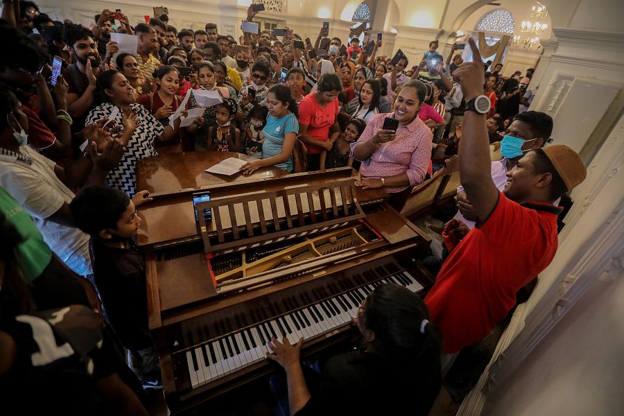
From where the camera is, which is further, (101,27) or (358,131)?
(101,27)

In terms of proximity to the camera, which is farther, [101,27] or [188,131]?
[101,27]

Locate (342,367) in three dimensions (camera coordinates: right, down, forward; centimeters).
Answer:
(16, 85, 147)

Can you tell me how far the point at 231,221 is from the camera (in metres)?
2.12

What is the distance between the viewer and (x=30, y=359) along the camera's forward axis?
0.89 meters

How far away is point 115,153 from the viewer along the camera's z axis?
248 cm

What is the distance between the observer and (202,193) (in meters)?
2.33

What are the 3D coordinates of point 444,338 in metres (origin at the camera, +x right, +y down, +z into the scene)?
(1.08, 1.06, 2.26)

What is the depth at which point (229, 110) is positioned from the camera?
4059 mm

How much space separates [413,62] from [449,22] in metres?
2.31

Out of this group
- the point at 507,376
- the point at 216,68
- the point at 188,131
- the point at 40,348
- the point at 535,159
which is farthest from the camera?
the point at 216,68

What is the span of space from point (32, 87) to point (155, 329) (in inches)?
101

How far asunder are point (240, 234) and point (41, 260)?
3.83ft

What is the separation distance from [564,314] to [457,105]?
7.79 m

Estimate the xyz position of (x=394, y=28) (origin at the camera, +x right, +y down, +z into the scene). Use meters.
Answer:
(4.81, -10.41, 16.09)

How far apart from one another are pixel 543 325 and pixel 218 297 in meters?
2.24

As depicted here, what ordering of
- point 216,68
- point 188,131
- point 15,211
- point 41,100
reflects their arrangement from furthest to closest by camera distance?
1. point 216,68
2. point 188,131
3. point 41,100
4. point 15,211

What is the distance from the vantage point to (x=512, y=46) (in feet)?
64.0

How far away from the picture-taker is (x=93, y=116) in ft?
9.98

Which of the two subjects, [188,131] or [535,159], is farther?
[188,131]

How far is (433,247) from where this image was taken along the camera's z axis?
3785 millimetres

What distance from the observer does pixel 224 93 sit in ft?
15.5

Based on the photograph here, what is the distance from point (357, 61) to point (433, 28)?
23.1 ft
